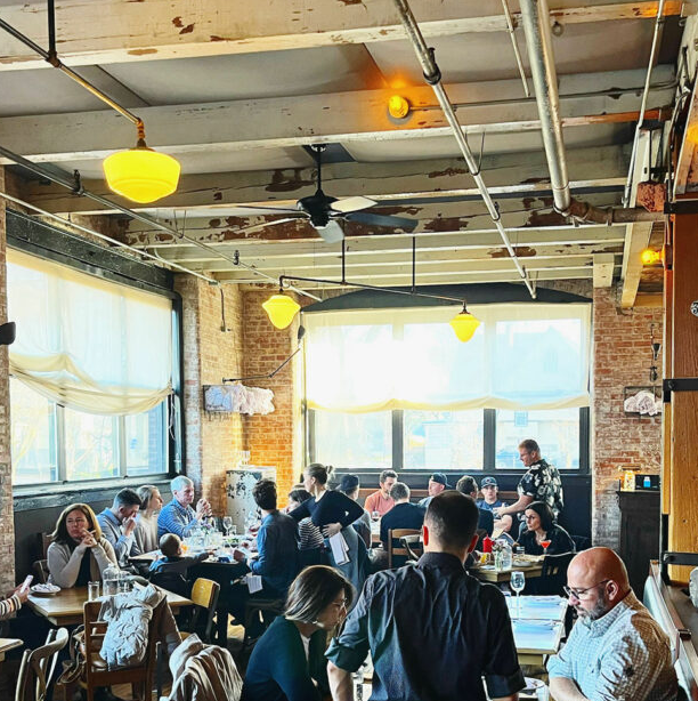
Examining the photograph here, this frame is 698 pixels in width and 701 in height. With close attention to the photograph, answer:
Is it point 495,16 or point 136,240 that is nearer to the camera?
point 495,16

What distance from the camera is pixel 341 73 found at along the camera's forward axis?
16.7 ft

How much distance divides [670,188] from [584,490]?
7.81 m

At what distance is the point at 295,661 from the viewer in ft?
11.6

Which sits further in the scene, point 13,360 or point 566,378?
point 566,378

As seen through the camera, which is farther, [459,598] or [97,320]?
[97,320]

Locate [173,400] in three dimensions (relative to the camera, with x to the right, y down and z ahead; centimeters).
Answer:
(-210, 59, 1053)

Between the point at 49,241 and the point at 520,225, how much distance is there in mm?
4132

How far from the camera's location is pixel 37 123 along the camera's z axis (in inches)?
226

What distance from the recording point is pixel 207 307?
36.5ft

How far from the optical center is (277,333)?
1245 centimetres

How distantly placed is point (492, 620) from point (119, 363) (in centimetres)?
686

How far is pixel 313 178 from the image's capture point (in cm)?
691

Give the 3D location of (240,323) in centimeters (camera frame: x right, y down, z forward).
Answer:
(-155, -38, 1248)

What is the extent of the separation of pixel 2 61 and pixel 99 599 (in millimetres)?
3132

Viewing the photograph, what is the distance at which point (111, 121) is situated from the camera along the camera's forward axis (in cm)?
560

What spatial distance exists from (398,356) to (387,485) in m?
2.89

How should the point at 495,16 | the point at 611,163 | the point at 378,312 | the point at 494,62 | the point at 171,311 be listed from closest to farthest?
1. the point at 495,16
2. the point at 494,62
3. the point at 611,163
4. the point at 171,311
5. the point at 378,312

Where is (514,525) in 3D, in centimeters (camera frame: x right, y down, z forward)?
(189, 200, 1016)

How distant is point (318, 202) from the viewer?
582 centimetres

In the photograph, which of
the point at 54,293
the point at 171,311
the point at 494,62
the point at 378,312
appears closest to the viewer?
the point at 494,62

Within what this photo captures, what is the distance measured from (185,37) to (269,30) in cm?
39

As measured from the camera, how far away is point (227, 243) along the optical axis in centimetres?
830
